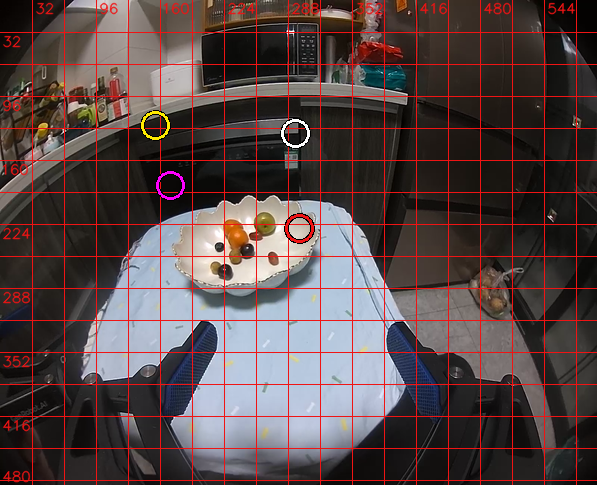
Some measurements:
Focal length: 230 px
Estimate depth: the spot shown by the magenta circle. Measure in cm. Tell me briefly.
The spot shown by the magenta circle sits about 72.2 centimetres away.
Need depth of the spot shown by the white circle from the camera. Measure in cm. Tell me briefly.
Approximately 64.5 centimetres.
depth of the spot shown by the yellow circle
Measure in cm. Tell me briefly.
The spot shown by the yellow circle sits about 56.1 centimetres away.
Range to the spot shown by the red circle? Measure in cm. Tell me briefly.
48.4 centimetres.
